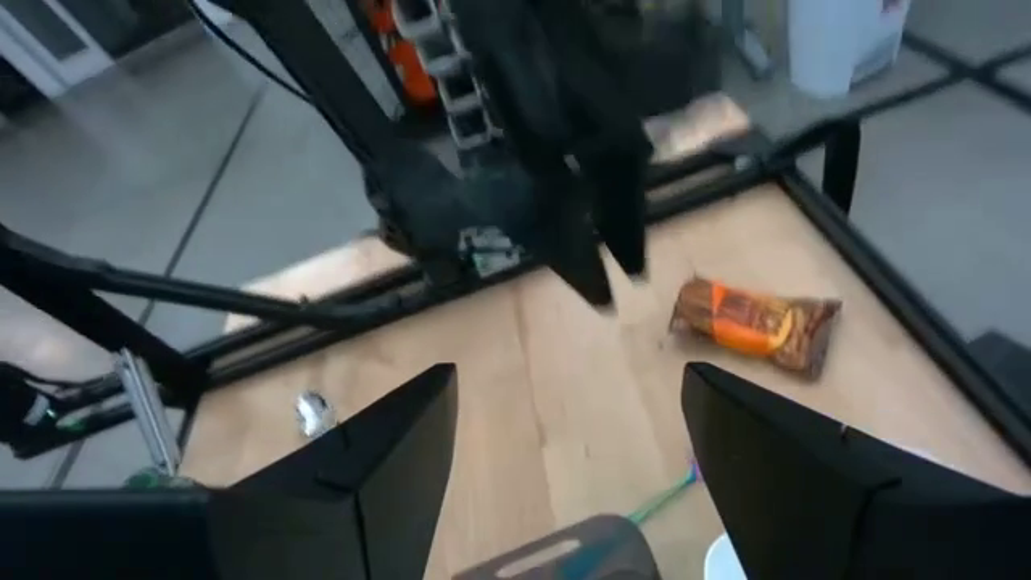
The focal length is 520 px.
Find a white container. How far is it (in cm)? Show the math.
Position in the image: (843, 31)
Endpoints: (790, 49), (898, 49)
Size in the image = 898 − 790 = 108 px
Real size ≈ 37.8 cm
Distance = focal length × real size / size in the image = 520 × 37.8 / 108 = 182.0 cm
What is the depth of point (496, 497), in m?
0.429
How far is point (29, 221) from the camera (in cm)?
378.3
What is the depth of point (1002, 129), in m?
1.548
